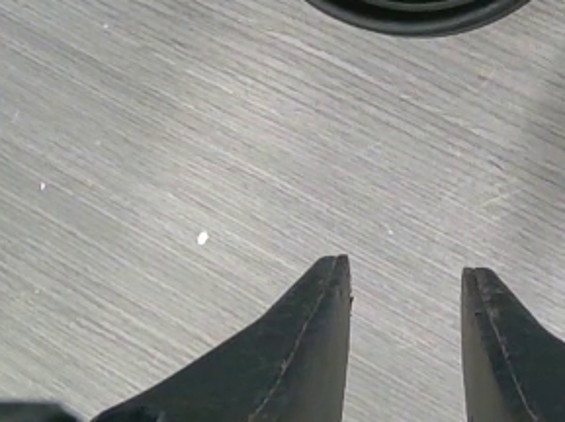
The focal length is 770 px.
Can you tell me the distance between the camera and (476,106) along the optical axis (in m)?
0.272

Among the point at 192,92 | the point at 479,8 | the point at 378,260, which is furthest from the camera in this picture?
the point at 192,92

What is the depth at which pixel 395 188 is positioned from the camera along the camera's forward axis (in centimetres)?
29.1

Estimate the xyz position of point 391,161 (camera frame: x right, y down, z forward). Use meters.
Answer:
(0.042, -0.019, 0.290)

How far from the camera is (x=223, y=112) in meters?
0.316

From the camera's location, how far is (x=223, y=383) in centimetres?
8.9

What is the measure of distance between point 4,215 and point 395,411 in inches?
7.78

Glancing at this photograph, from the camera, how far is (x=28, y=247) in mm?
370

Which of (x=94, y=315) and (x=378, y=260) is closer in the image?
(x=378, y=260)

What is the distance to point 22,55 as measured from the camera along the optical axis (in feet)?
1.153

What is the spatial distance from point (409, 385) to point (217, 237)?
0.327 ft

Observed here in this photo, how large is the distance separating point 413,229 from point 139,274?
0.126 m

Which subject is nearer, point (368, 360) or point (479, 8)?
point (479, 8)

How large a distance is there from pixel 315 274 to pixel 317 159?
6.74 inches

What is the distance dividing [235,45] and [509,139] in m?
0.114

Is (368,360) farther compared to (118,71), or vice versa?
(118,71)

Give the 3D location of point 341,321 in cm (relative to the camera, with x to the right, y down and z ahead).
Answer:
(1.1, 2.0, 13.7)

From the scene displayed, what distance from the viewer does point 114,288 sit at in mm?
355

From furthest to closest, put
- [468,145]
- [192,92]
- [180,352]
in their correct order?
[180,352] > [192,92] > [468,145]

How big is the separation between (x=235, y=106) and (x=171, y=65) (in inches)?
1.29

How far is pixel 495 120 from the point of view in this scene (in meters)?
0.270

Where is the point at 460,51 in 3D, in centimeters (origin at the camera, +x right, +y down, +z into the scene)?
(6.4, -5.8, 27.1)

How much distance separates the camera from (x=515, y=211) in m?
0.273
